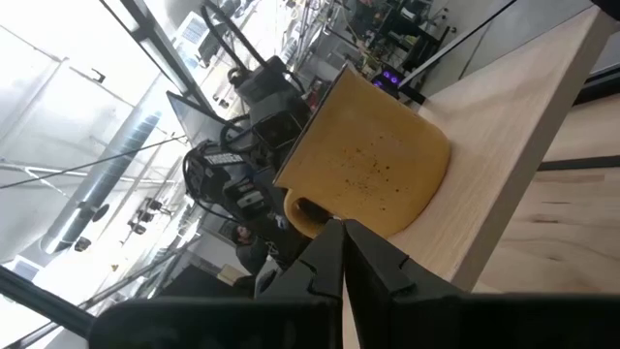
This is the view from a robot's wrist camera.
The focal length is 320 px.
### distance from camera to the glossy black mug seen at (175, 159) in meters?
I can't find the glossy black mug in this picture.

